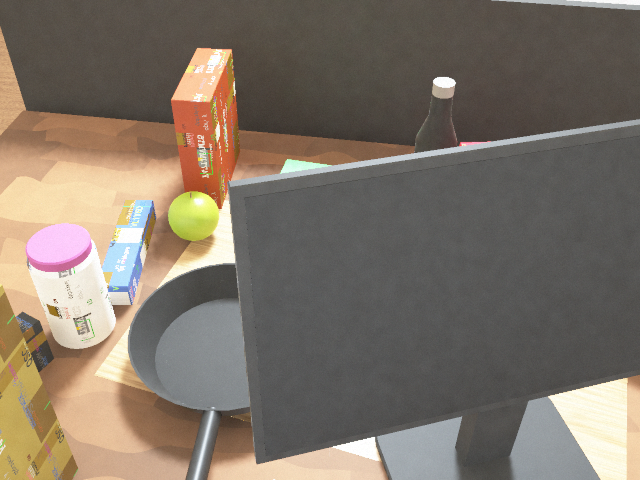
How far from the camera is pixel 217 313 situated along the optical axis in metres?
0.936

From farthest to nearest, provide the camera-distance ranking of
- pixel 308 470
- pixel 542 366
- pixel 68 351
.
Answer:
pixel 68 351 > pixel 308 470 > pixel 542 366

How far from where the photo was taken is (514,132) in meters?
1.230

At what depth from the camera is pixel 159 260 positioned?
1.020 metres

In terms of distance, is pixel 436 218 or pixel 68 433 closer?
pixel 436 218

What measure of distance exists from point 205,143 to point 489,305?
588 millimetres

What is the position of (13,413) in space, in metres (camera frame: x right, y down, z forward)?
(-0.275, 0.156, 0.626)

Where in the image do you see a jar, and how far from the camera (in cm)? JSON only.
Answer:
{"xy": [70, 285], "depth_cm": 81.7}

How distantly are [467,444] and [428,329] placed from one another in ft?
0.764

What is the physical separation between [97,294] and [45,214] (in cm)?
31.0

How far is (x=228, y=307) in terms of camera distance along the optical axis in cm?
94.5

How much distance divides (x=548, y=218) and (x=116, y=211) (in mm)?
766

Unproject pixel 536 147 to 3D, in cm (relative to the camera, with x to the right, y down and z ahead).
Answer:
(14.6, -6.2, 47.0)

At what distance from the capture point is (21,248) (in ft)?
3.405

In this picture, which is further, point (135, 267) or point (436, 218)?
point (135, 267)

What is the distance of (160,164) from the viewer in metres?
1.202

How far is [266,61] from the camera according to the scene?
3.987 feet

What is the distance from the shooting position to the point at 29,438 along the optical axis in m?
0.659
